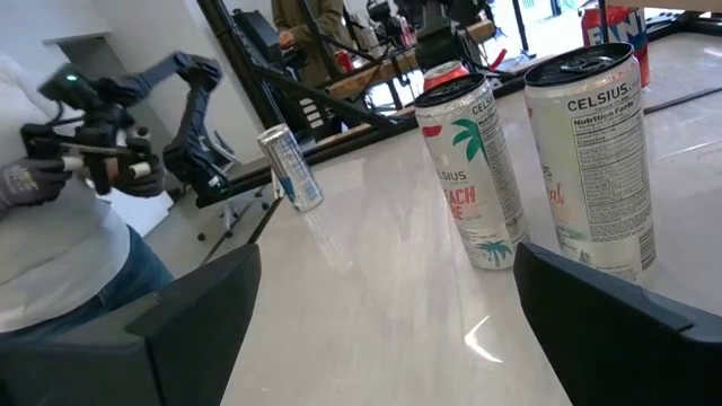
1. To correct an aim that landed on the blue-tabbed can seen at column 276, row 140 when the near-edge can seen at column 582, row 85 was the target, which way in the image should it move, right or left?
Right
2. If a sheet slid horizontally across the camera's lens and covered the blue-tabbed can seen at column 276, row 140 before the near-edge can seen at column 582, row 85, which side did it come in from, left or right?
Left
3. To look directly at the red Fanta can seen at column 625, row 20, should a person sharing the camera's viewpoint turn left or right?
Right
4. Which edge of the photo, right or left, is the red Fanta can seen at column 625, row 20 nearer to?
Right
